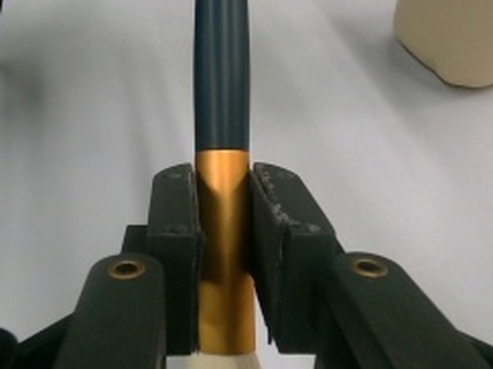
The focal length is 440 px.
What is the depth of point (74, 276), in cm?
23.5
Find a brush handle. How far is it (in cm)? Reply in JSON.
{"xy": [222, 45], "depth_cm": 8.8}
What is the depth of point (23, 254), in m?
0.248
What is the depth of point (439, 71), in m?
0.265
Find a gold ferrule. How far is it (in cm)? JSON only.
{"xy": [226, 297], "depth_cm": 9.1}
